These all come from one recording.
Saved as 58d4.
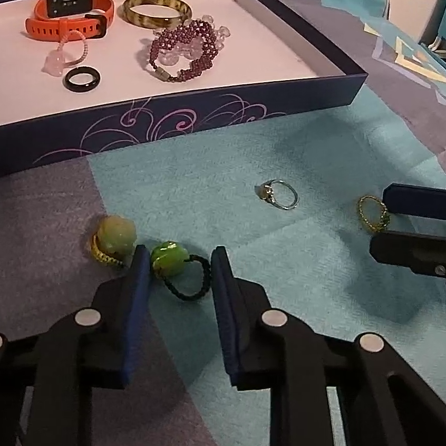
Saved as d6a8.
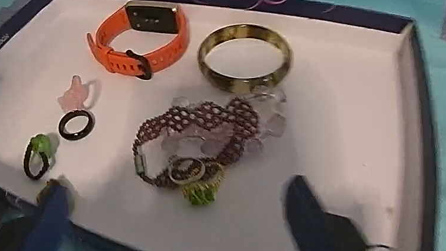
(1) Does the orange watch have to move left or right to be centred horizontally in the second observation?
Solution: right
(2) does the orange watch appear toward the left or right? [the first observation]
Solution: left
